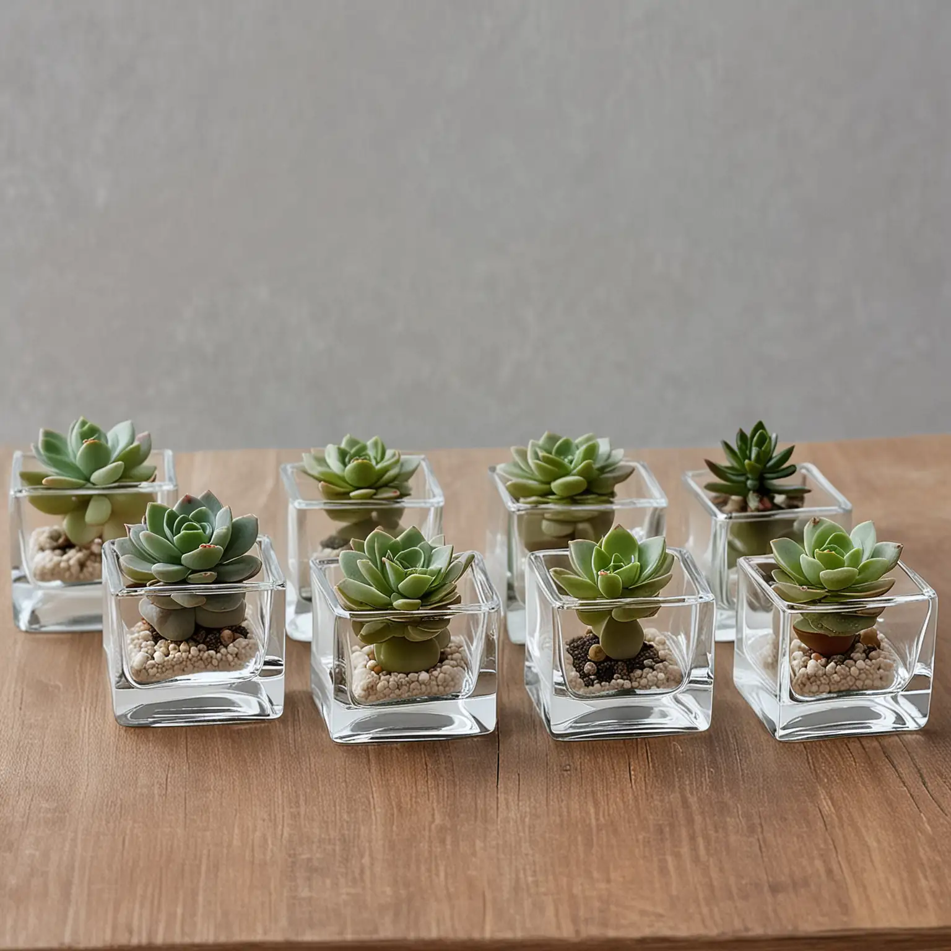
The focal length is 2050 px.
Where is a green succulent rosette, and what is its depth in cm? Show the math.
Position in the image: (191, 564)
Opposite edges: (170, 640), (208, 491)
Apparent span = sqrt((208 - 170)^2 + (640 - 491)^2) = 154 px
True span: about 6.7 cm
Distance from the camera = focal length * true span / apparent span = 2050 * 6.7 / 154 = 89.2 cm
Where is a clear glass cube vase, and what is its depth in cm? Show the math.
Position in the image: (842, 664)
Opposite edges: (735, 651), (933, 665)
Apparent span = sqrt((933 - 735)^2 + (665 - 651)^2) = 198 px
True span: about 8.8 cm
Distance from the camera = focal length * true span / apparent span = 2050 * 8.8 / 198 = 91.1 cm
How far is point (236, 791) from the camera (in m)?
0.87
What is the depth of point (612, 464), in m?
1.01
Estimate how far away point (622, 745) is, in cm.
90.7
